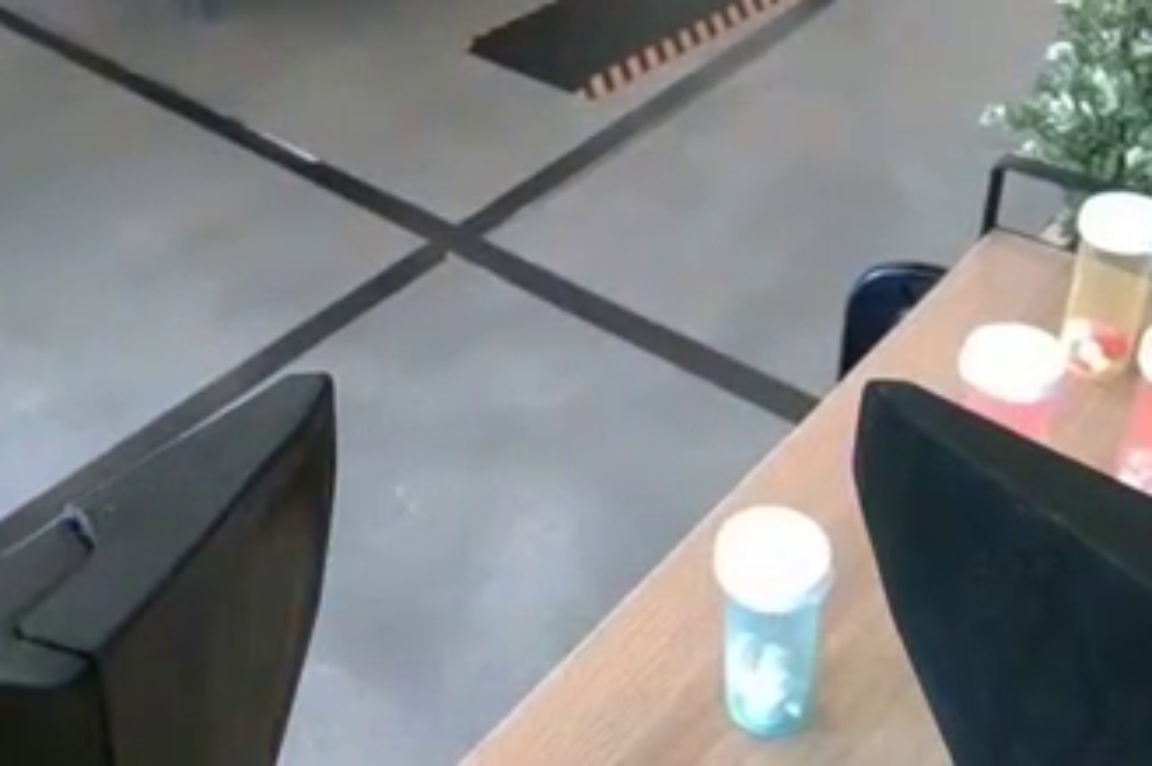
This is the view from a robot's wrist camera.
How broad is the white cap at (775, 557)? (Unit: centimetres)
3cm

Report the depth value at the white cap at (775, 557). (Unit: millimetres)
271mm

